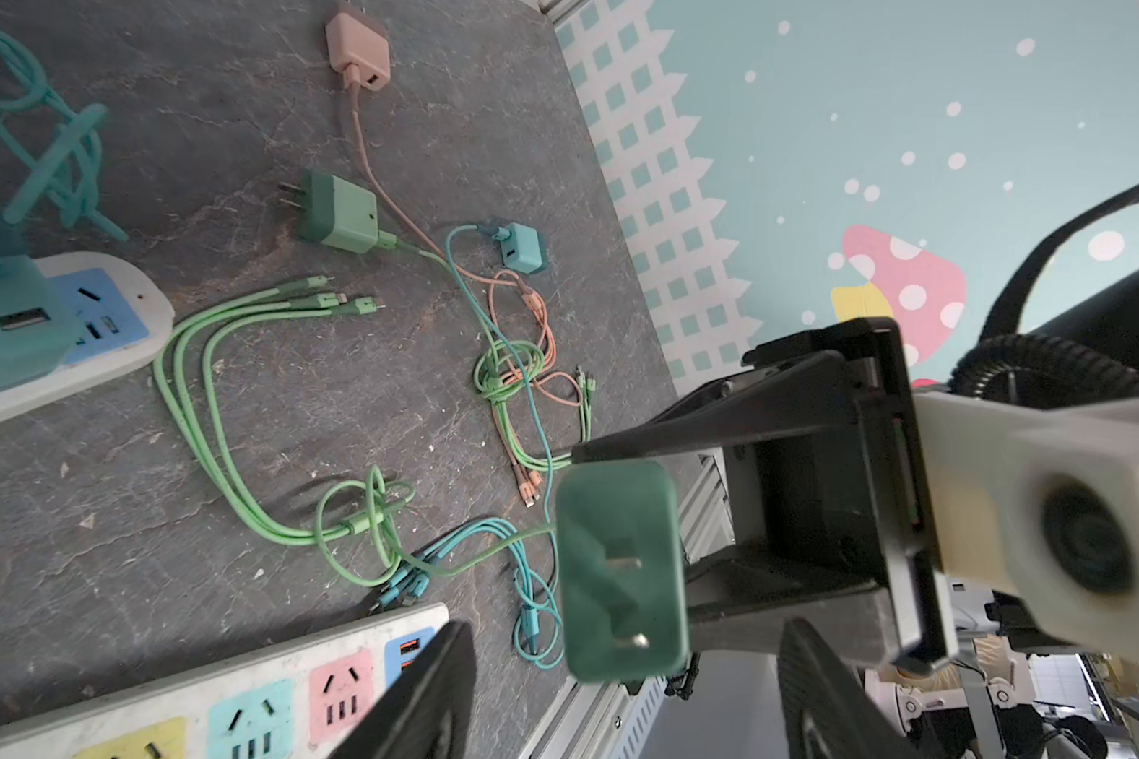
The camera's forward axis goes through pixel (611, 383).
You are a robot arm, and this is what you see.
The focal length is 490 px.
> What is the position of the tan plug in inches, measured from the camera along the axes x right, y up, z backward?
[-8.3, 9.7, -15.1]
> What would the coordinates of the small power strip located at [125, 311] be in the camera's reference frame (x right, y up, z backward), in inches?
[-9.3, 1.1, -9.0]
